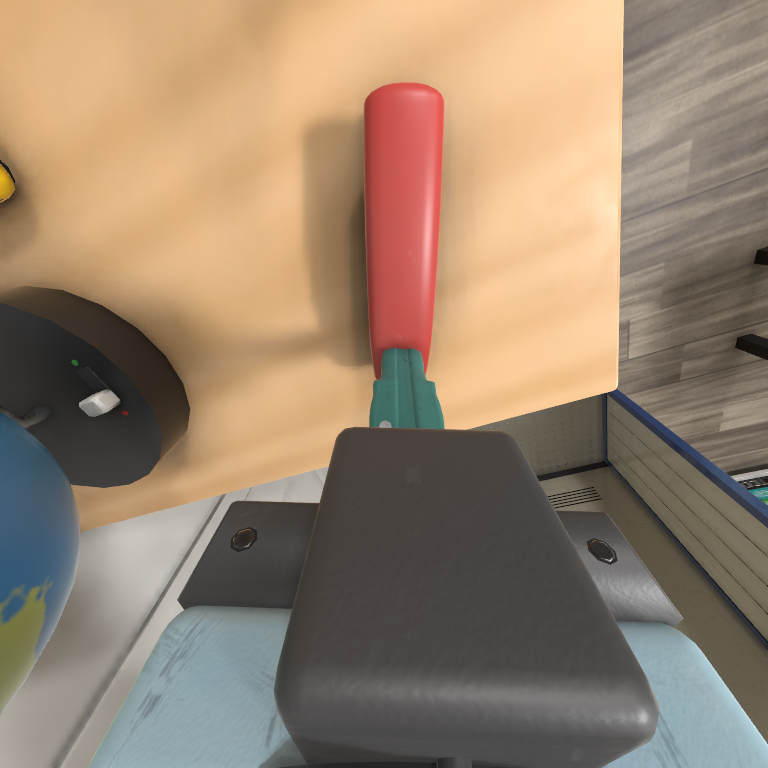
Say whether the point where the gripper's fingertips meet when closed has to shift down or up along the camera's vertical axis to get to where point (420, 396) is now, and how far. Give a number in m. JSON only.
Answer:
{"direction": "down", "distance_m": 0.018}

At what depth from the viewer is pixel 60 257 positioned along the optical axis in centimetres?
18.9

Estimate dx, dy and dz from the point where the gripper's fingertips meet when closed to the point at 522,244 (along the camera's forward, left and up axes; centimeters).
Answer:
(1.0, -7.5, 7.2)

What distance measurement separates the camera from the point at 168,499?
12.12 inches

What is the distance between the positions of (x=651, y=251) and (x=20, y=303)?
1.236 metres

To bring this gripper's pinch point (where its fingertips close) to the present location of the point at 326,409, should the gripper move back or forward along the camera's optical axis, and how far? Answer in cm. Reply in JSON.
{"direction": "forward", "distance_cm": 7.6}

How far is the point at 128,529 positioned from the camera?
1.332 feet

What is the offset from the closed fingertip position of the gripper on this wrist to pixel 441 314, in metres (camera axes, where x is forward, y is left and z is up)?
(0.033, -0.030, 0.035)

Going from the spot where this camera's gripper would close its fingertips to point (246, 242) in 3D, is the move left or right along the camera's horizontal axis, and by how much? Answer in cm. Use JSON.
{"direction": "left", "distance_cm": 9.6}

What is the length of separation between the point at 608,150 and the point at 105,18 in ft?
0.833

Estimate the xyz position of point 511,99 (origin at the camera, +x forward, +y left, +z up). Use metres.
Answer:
(0.145, -0.064, 0.142)

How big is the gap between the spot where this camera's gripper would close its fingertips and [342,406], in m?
0.092

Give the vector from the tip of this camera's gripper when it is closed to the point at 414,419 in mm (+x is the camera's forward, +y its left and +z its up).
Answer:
(-62, -1, -26)

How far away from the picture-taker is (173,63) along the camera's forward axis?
0.143 meters

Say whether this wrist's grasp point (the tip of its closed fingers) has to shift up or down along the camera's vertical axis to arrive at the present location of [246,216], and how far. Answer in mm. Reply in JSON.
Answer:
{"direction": "up", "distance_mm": 88}

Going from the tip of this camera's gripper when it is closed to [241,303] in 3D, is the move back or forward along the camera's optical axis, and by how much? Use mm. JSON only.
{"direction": "forward", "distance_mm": 33}

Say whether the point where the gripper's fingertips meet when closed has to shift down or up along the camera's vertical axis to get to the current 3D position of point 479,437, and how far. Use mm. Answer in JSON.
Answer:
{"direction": "down", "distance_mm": 22}

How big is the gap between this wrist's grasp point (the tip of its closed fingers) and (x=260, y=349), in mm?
115

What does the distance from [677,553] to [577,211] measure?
3.316 ft

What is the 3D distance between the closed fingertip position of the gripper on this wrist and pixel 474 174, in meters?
0.111
